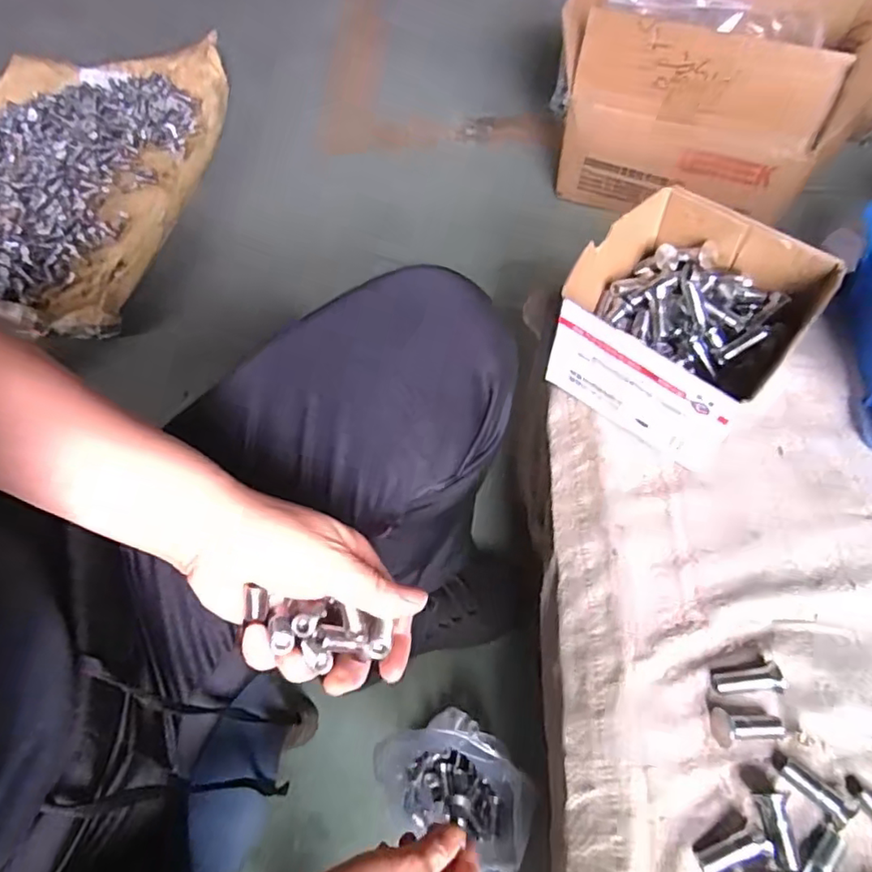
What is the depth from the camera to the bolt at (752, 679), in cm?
33.8
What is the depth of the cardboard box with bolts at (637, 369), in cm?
41.6
